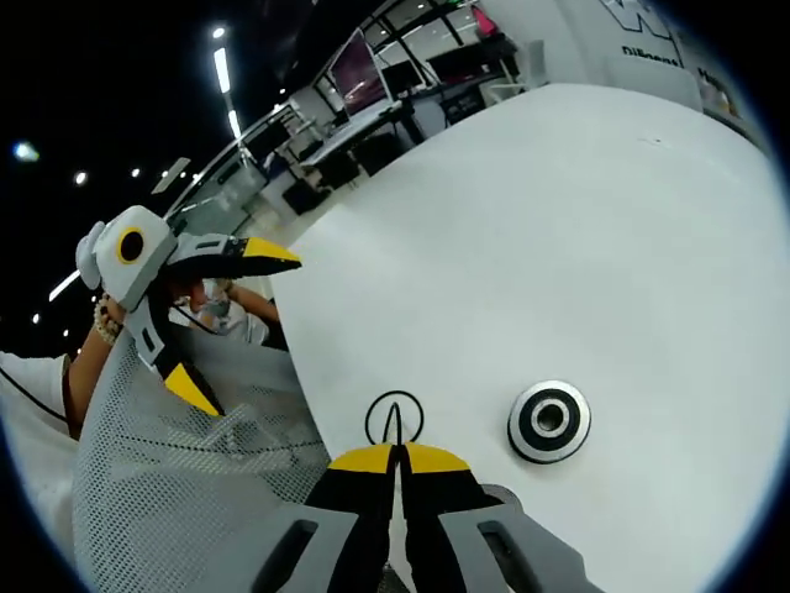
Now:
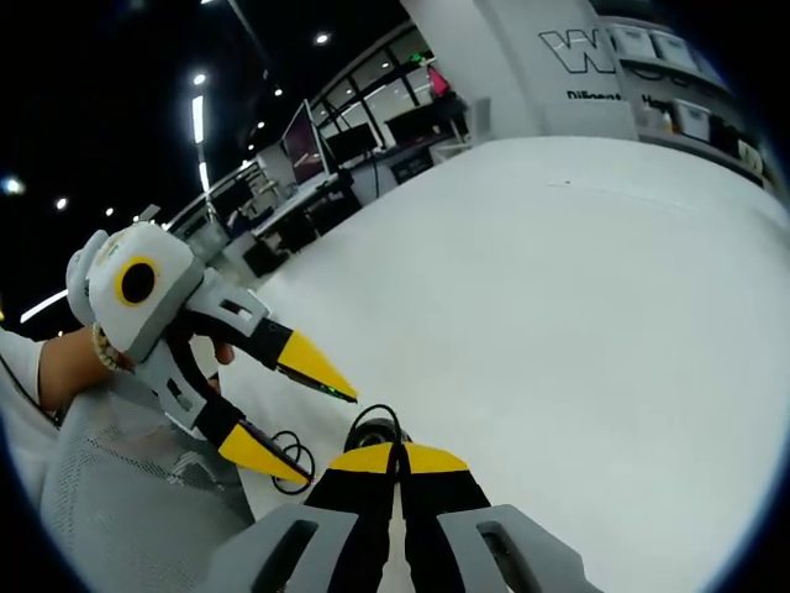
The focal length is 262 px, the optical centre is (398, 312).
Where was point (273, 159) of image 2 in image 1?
[307, 100]
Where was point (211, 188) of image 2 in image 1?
[243, 134]
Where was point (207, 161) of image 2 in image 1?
[237, 109]
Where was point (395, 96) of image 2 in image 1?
[435, 36]
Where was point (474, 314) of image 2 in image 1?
[615, 262]
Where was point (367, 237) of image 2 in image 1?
[451, 165]
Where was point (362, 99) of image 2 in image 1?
[399, 38]
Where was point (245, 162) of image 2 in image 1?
[276, 106]
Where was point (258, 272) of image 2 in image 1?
[299, 210]
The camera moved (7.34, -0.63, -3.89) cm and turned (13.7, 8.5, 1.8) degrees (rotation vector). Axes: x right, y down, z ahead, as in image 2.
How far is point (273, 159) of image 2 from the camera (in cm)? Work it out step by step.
In image 1: (307, 100)
Lens distortion: too large to triangulate
Depth by eye ≈ 363.2 cm
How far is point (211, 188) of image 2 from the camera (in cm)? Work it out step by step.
In image 1: (243, 134)
Lens distortion: too large to triangulate
Depth by eye ≈ 330.8 cm
